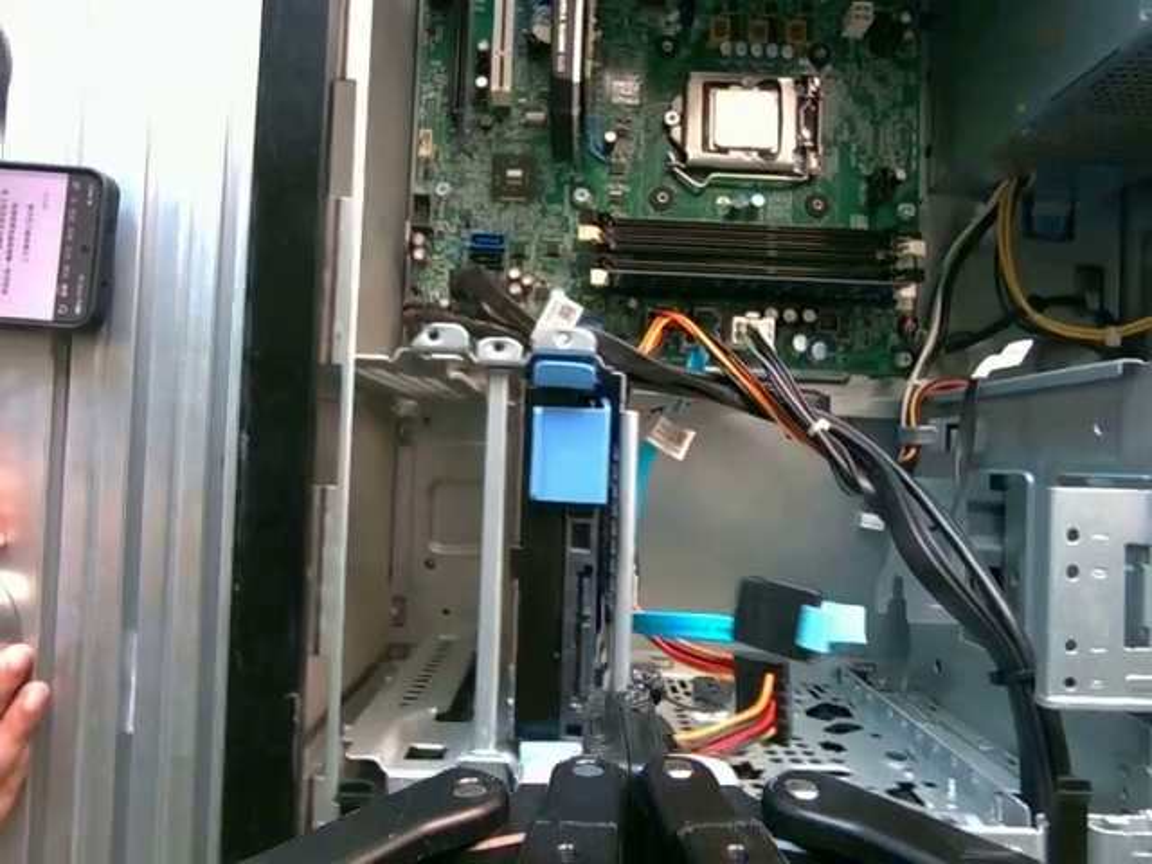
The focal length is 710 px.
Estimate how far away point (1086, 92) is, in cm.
25.7
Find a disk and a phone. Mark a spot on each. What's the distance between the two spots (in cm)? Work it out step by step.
Disk: at (576, 539), depth ~ 20.3 cm
Phone: at (56, 243), depth ~ 34.1 cm
Difference across the image ~ 28.0 cm
Depth difference = 34.1 - 20.3 = 13.8 cm
Total distance = sqrt(difference across the image**2 + depth difference**2) = sqrt(28.0**2 + 13.8**2) = 31.2 cm
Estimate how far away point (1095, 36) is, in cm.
24.1
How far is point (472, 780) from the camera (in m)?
0.109
